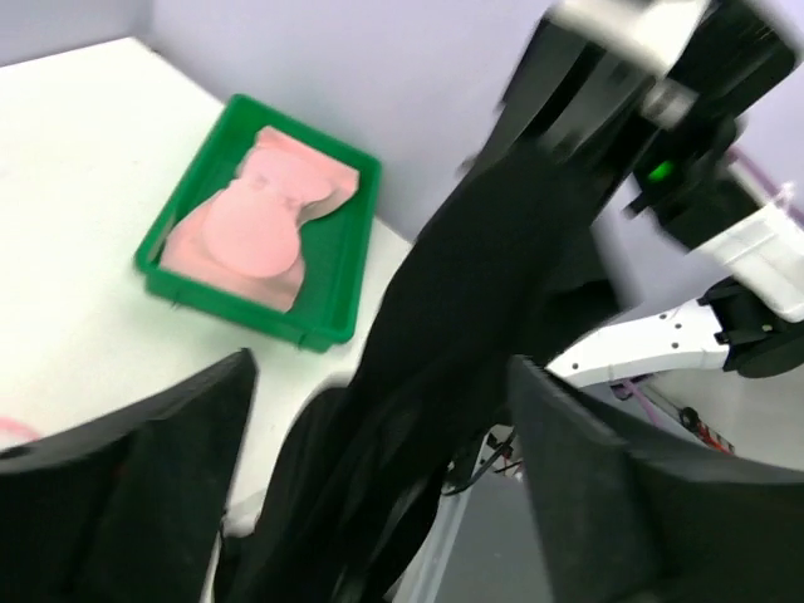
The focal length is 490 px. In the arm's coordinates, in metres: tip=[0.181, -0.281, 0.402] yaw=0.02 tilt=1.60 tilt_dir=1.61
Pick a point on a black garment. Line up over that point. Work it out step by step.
Black garment: at (500, 279)
Where the gripper would land: (303, 454)
Gap right in the image ≈ 0.046 m
Gap up in the image ≈ 0.048 m
Image right, in the arm's axes = (cos(yaw), sin(yaw)) = (cos(0.02), sin(0.02)) = (1.000, 0.020)
Image up, in the arm's axes = (-sin(yaw), cos(yaw)) = (-0.020, 1.000)
Move = gap right × image right + gap up × image up = 0.046 × (1.000, 0.020) + 0.048 × (-0.020, 1.000) = (0.045, 0.049) m
New position = tip + move = (0.181, -0.281) + (0.045, 0.049) = (0.226, -0.232) m
Distance to move = √(0.045² + 0.049²) = 0.067 m
Already lined up (within 0.02 m)? 0.067 ≥ 0.02, so no
